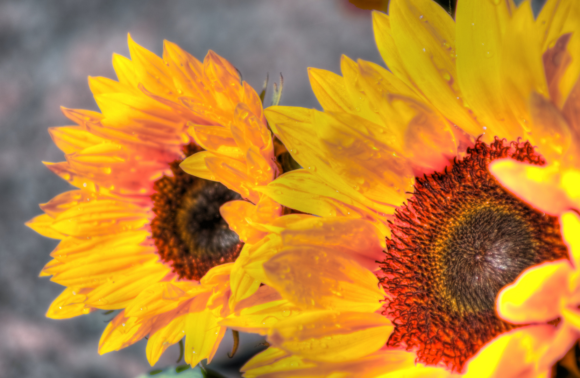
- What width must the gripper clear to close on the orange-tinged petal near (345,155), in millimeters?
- 16 millimeters
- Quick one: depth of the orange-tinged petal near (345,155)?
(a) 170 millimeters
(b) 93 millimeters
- a
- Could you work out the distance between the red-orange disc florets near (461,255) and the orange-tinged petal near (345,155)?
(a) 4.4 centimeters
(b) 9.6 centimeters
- a
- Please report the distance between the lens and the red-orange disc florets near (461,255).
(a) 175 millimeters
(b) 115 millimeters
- a
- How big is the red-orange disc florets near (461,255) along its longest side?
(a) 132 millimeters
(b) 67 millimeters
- b
